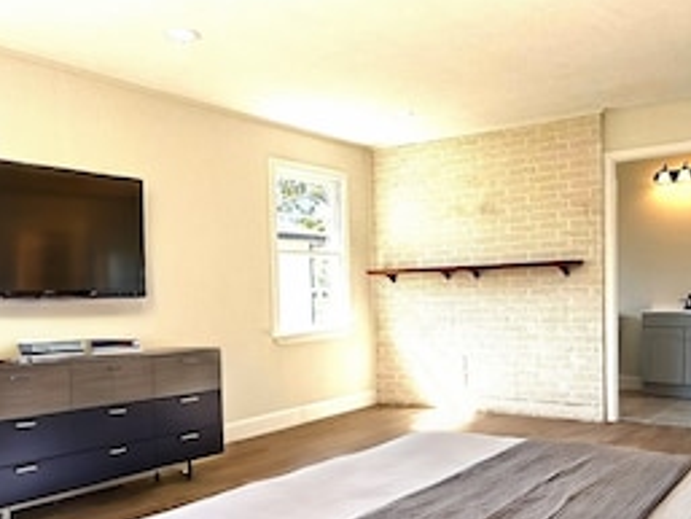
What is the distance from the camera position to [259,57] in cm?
451

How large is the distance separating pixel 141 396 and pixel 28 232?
116cm

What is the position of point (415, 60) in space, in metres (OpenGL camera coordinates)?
(0.44, 1.21, -4.62)

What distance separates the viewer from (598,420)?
592cm

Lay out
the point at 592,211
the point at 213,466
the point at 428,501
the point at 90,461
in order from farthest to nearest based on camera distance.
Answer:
the point at 592,211 > the point at 213,466 > the point at 90,461 > the point at 428,501

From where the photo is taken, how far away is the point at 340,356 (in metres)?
6.81

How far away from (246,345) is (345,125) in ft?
6.79

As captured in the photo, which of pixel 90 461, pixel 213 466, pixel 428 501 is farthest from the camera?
pixel 213 466

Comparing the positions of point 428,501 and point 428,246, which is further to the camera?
point 428,246

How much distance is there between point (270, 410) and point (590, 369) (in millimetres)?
2737

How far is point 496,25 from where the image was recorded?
405 cm

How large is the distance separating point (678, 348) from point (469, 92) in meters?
3.55

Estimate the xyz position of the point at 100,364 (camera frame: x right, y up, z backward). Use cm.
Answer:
(-140, -62, -412)

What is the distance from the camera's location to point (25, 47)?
4.31m

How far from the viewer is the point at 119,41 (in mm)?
4218

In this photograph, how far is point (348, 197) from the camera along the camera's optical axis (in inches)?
277

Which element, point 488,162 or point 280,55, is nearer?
point 280,55

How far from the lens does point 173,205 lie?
5.31 meters

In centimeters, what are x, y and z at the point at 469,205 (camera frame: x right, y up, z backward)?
(115, 46, -673)

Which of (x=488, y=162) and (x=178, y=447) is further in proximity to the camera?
(x=488, y=162)

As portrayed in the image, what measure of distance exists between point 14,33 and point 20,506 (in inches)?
99.8

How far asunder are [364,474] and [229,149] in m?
3.79

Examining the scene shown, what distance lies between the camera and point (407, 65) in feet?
15.5
